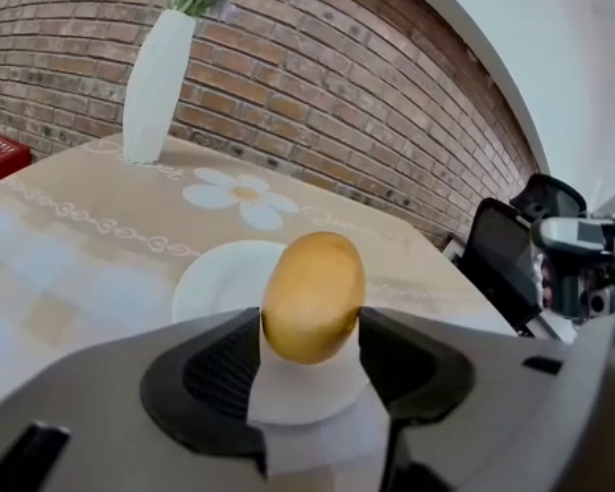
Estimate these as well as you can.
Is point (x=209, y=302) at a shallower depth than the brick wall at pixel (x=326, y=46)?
Yes
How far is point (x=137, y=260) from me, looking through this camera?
132 mm
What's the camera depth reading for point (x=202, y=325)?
74 mm
